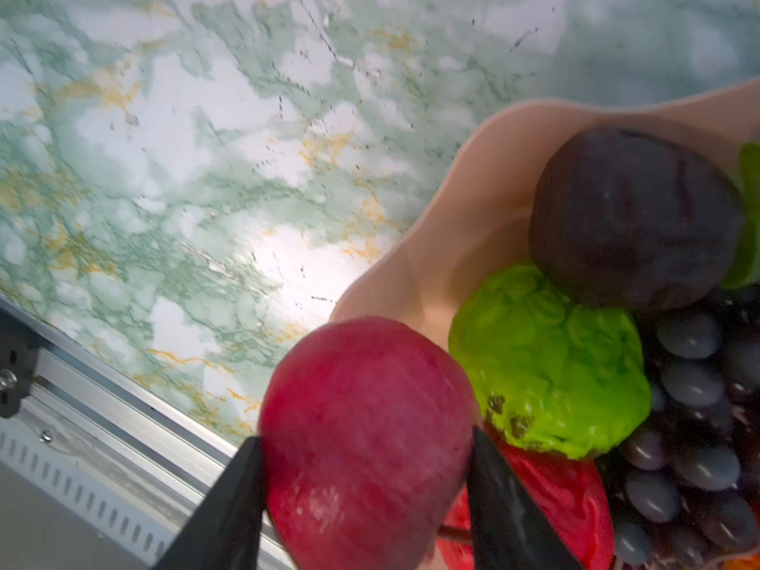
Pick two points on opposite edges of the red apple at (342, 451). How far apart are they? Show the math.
Real size ≈ 4.7 cm
Edges: (259, 431), (463, 480)
Size in pixels = √((463 − 259)² + (480 − 431)²) = 210 px
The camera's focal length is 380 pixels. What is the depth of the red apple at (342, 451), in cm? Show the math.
Depth = focal length × real size ÷ size in pixels = 380 × 4.7 ÷ 210 = 8.5 cm
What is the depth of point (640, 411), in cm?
13.0
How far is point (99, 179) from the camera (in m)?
0.25
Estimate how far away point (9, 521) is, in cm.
31.5
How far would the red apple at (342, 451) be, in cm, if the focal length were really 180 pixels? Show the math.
Depth = focal length × real size ÷ size in pixels = 180 × 4.7 ÷ 210 = 4.0 cm
